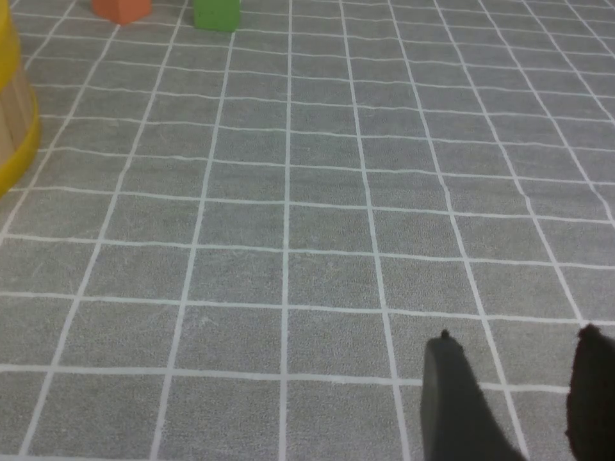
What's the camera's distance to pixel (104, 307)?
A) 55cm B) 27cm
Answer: B)
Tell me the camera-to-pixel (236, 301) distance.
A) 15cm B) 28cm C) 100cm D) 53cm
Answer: B)
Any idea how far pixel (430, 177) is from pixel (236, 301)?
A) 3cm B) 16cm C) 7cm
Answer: B)
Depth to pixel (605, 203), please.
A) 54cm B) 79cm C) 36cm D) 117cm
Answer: C)
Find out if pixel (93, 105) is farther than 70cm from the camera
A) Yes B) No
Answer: B)
